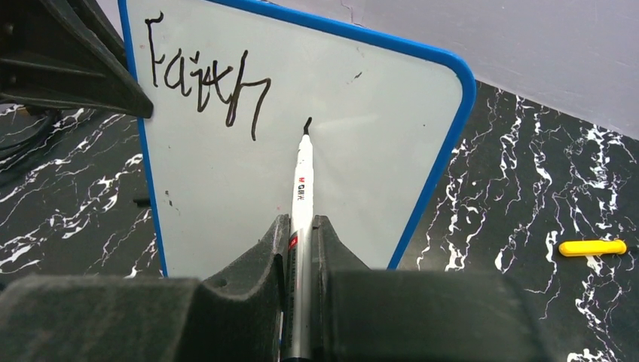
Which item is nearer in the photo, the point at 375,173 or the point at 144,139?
the point at 375,173

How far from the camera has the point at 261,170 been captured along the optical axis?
0.226m

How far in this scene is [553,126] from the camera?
56.9 cm

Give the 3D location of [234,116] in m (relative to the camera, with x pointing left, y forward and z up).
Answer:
(0.055, 0.210, 0.044)

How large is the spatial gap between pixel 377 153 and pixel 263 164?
8.0cm

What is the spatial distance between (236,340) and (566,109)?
0.732m

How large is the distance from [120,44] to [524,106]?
639 mm

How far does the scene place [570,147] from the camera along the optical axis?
1.777 feet

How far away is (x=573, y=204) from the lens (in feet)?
1.553

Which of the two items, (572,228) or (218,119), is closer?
(218,119)

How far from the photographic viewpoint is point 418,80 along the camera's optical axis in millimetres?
157

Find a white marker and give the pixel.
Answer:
(302, 188)

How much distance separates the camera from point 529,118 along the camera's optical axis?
57.8cm

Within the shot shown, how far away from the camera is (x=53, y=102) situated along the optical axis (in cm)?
20.2

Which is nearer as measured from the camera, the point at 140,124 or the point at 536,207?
the point at 140,124

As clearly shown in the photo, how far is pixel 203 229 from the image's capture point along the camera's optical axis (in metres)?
0.281

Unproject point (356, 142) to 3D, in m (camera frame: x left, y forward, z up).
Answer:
(-0.021, 0.189, 0.024)

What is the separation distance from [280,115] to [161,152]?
112mm

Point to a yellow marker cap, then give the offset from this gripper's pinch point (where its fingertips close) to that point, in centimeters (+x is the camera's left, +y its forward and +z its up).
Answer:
(591, 247), offset (-35.9, 26.8, -6.4)
